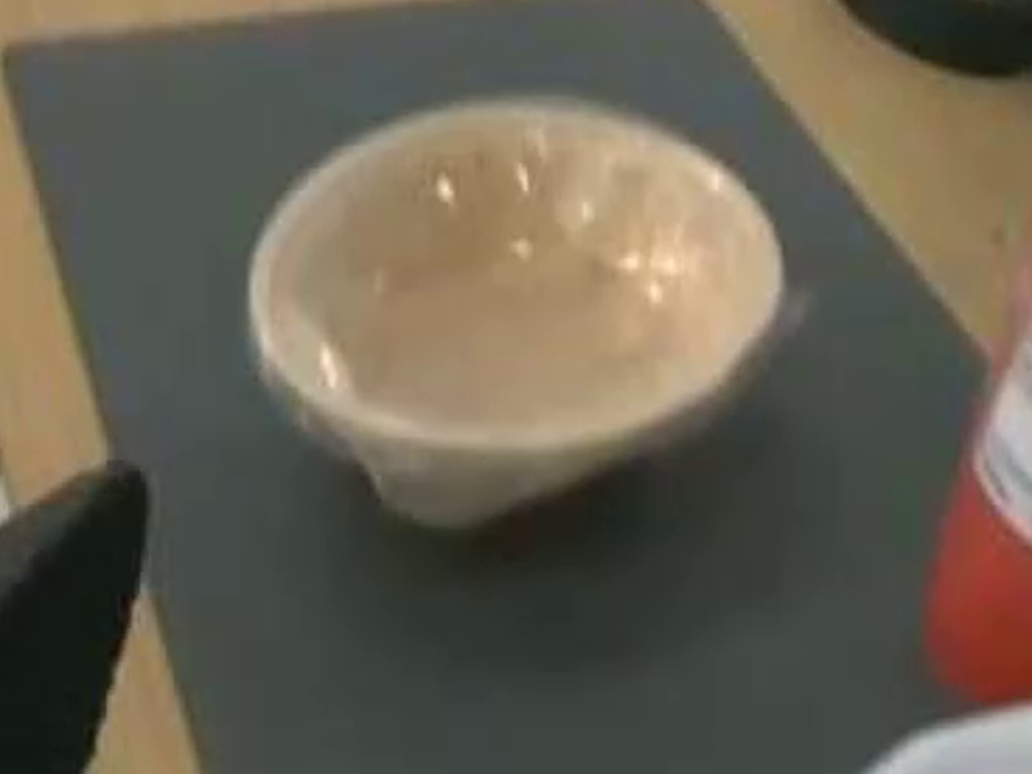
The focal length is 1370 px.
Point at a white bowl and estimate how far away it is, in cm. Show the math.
Pixel: (508, 295)
Endpoints: (431, 109), (593, 473)
Apparent span = √((593 − 431)² + (473 − 109)²) = 398 px
True span ≈ 15.3 cm
Depth = focal length × true span / apparent span = 1370 × 15.3 / 398 = 52.7 cm
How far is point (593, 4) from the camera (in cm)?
77.9
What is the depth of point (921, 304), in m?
0.666
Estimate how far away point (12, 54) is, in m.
0.633
